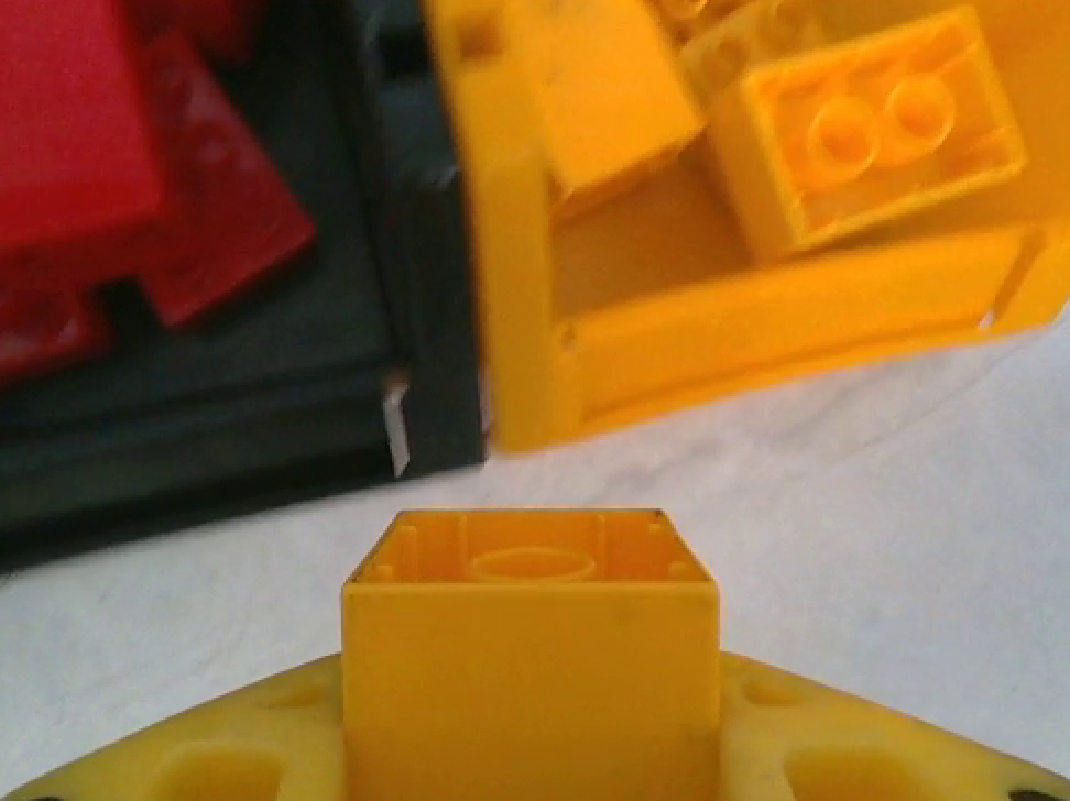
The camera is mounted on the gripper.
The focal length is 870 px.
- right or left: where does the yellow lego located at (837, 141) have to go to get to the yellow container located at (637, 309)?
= left
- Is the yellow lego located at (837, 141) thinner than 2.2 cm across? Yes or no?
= No
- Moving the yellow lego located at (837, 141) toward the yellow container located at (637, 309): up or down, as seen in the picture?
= down
